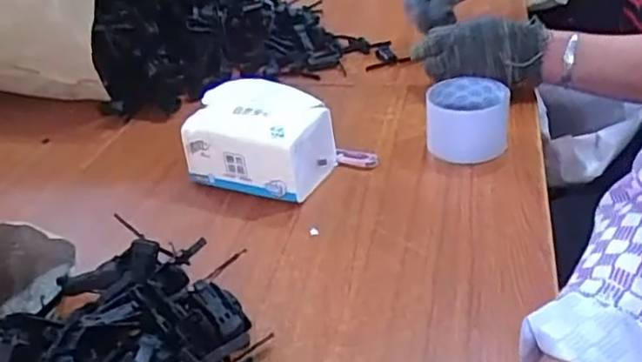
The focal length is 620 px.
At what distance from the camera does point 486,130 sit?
630 millimetres

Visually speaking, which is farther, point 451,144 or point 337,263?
point 451,144

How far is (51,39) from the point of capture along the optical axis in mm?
752

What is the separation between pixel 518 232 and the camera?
540mm

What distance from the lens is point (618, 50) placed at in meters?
0.693

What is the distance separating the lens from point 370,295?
0.496m

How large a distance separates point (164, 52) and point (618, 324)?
698 millimetres

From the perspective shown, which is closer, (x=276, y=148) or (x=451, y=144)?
(x=276, y=148)

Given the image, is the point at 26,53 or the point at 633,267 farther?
the point at 26,53

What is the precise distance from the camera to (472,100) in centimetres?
68.3

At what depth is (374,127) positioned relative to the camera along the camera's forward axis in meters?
0.736

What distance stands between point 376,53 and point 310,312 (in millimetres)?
509

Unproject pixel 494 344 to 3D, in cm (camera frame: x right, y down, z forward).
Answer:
(12.3, 11.5, 44.0)

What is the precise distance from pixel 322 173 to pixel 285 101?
0.081 m

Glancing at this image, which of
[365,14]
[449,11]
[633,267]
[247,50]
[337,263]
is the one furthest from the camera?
[365,14]

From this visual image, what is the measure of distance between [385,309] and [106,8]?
542mm

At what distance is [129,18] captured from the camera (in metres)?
0.752

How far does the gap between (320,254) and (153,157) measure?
323mm

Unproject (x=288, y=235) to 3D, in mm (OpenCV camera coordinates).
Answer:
(-30, 50, 571)

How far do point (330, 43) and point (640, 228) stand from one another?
2.248 ft

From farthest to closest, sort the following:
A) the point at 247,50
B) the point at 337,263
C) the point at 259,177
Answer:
1. the point at 247,50
2. the point at 259,177
3. the point at 337,263

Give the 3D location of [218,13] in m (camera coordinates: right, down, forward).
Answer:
(-0.155, -0.253, 0.940)

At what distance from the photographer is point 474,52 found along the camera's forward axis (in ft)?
2.354
